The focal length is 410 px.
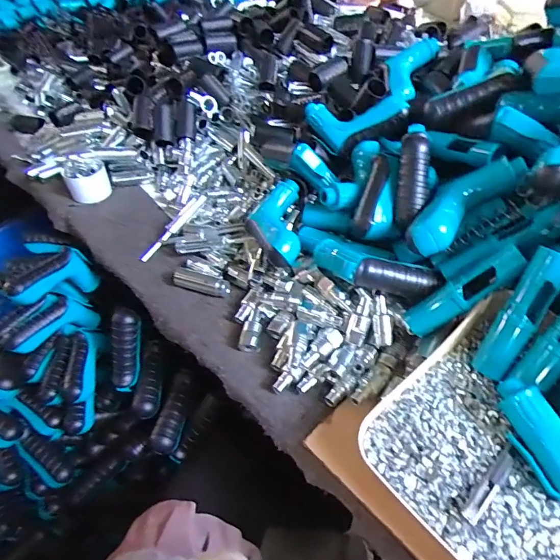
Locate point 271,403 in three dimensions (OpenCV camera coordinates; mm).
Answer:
(-9, 126, 417)

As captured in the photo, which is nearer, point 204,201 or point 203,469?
point 203,469

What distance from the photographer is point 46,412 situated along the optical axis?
0.614 meters

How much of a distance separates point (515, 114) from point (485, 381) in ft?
0.898

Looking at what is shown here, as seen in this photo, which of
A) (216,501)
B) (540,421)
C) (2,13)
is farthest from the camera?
(2,13)

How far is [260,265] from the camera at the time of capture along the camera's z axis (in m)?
0.517

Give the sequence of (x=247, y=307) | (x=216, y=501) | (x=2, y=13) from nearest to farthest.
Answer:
1. (x=247, y=307)
2. (x=216, y=501)
3. (x=2, y=13)

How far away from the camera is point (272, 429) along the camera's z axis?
0.410 m

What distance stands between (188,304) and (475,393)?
34.3cm

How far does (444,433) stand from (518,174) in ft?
0.851

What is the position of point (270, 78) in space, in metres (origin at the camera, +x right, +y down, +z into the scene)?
(-0.017, -0.364, 0.739)

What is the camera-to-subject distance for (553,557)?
0.280 meters

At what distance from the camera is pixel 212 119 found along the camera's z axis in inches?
28.35

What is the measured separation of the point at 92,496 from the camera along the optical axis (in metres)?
0.649

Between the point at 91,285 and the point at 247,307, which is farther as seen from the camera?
the point at 91,285

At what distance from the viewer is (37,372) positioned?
2.076 ft

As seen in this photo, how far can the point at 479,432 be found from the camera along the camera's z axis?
0.330 m

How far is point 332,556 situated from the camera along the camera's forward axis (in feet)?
2.605

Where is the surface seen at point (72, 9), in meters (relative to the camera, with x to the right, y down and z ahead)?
(-0.574, -0.747, 1.129)

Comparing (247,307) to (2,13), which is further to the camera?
(2,13)

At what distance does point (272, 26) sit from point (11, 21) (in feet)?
2.867

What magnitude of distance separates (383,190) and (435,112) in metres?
0.134

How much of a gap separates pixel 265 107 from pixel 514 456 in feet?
2.059
